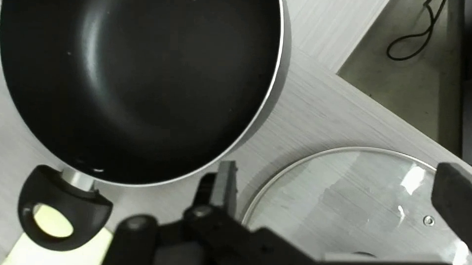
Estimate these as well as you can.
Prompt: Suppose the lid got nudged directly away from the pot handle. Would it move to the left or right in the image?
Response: right

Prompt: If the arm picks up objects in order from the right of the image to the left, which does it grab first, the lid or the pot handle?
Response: the lid

